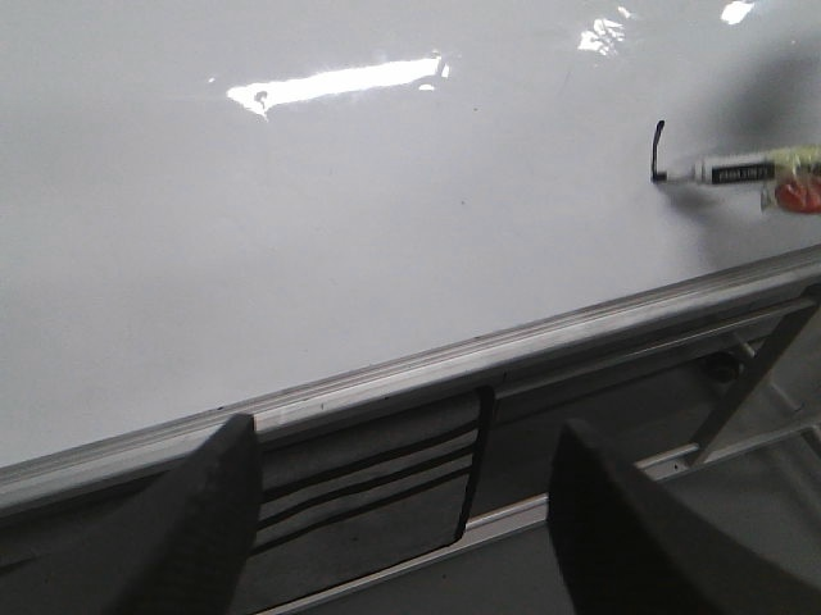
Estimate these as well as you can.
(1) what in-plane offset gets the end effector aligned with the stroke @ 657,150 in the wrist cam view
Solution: 13.7 cm right, 1.8 cm up
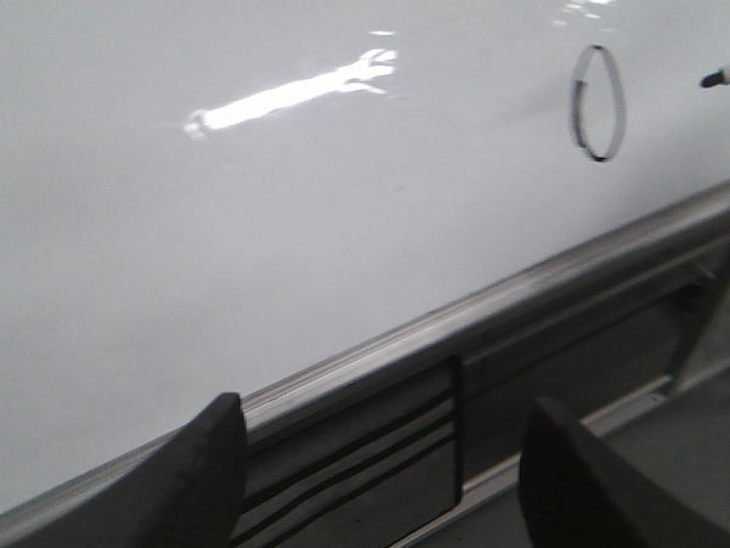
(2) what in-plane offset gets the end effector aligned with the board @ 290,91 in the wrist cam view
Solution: 4.5 cm left, 4.9 cm up
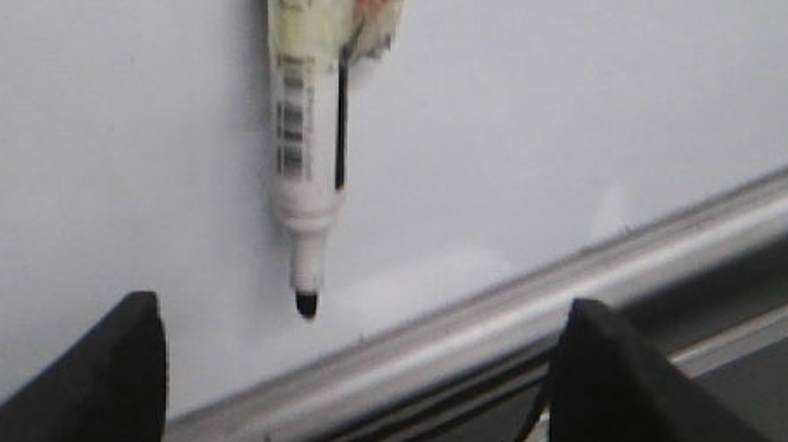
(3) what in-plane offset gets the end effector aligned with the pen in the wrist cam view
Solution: 0.9 cm left, 3.0 cm up
